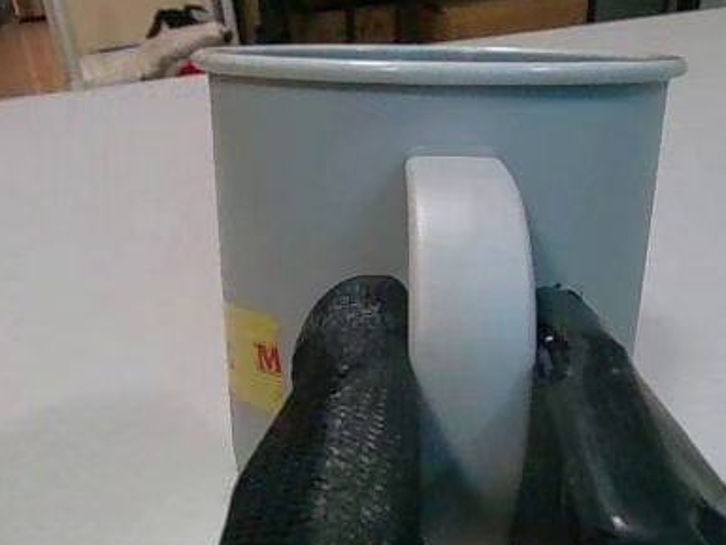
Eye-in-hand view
Work out how far the point at (385, 325) is from the point at (466, 151).
Options: 3.4 cm | 2.3 cm
3.4 cm
From the camera, how far is the point at (519, 385)?
Options: 7.4 cm | 3.9 cm | 2.0 cm | 14.2 cm
7.4 cm
What depth does the camera see the point at (238, 87) at?
Options: 11.3 cm | 20.2 cm | 36.1 cm
11.3 cm
Between the point at (363, 342) and the point at (359, 123), which is at greater depth?
Options: the point at (359, 123) | the point at (363, 342)
the point at (359, 123)
From where the camera stands, is the point at (466, 151) or the point at (385, 325) closer?
Options: the point at (385, 325) | the point at (466, 151)
the point at (385, 325)
